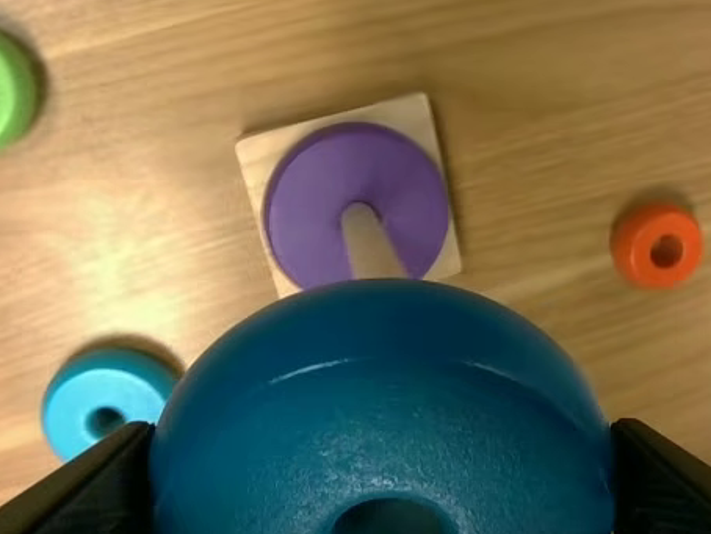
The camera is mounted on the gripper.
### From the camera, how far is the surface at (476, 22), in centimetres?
~27 centimetres.

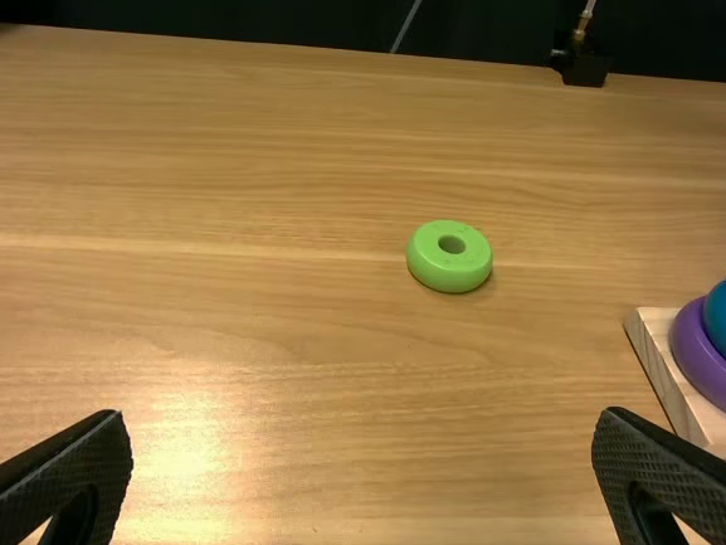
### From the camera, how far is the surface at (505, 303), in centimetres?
~29 centimetres.

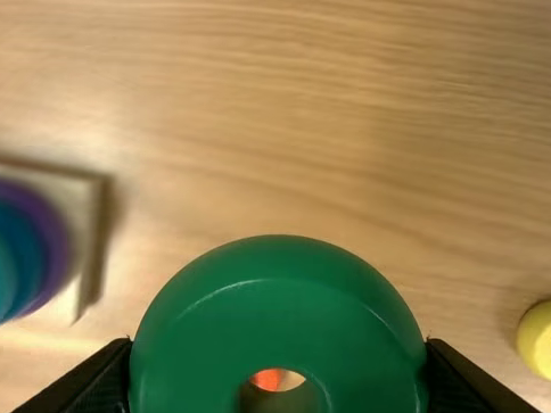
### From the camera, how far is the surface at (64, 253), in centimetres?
~23 centimetres.

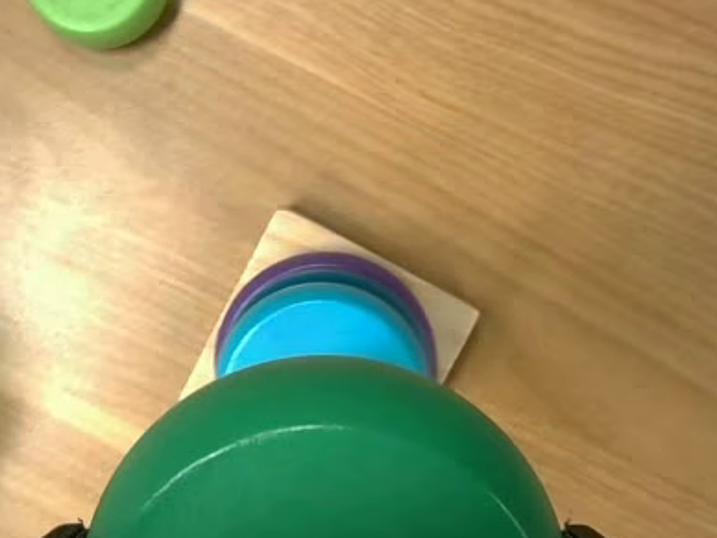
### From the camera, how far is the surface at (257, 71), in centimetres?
~27 centimetres.

